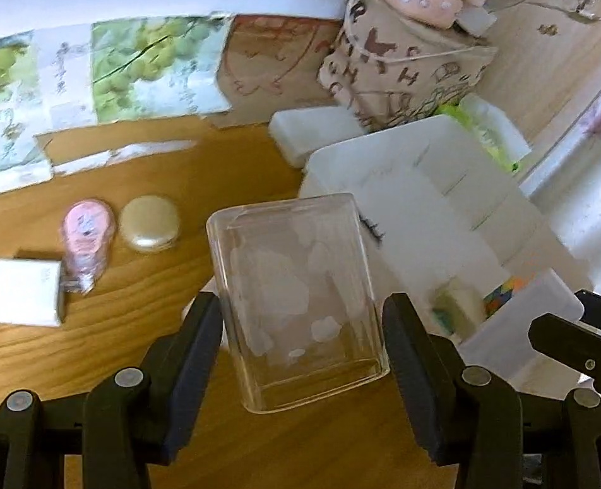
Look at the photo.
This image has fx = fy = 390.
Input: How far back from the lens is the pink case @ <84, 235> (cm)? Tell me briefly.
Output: Roughly 27.6 centimeters from the viewpoint.
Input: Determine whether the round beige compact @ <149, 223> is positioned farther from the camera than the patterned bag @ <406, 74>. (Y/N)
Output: N
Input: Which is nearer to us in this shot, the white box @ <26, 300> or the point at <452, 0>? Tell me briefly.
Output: Going with the white box @ <26, 300>.
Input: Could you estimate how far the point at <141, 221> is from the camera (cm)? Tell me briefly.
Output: Maybe 30.5 centimeters.
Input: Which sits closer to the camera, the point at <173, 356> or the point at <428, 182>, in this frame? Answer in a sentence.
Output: The point at <173, 356> is nearer.
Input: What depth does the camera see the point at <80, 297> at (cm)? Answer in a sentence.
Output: That's 26.7 centimeters.
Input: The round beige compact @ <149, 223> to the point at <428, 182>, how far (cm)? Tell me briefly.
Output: 34.5 centimeters
